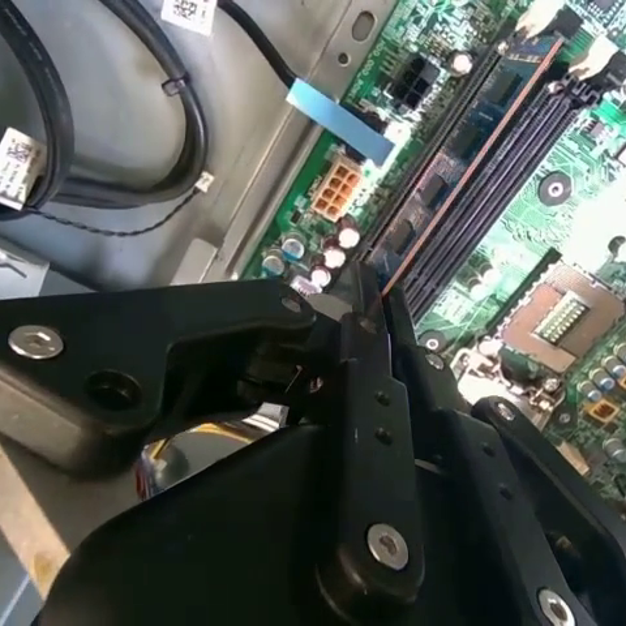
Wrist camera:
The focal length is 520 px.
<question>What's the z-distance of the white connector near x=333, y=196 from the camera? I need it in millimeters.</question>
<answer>172 millimeters.</answer>
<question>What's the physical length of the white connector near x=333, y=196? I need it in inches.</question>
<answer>0.8 inches.</answer>
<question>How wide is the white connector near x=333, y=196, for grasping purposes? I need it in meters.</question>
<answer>0.011 meters.</answer>
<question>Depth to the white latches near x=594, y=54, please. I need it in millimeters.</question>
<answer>148 millimeters.</answer>
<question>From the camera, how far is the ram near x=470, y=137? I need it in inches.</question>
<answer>6.7 inches.</answer>
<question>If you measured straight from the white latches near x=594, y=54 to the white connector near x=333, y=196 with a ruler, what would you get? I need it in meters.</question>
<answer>0.088 meters.</answer>
